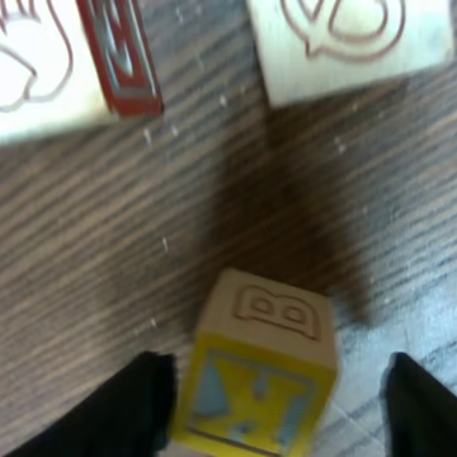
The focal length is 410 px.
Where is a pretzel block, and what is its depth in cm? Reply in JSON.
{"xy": [335, 45], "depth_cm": 6.2}
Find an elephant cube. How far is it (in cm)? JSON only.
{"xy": [262, 373], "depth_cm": 8.3}
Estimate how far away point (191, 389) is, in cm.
8.4
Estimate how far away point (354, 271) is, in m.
0.105
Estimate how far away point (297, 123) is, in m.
0.095
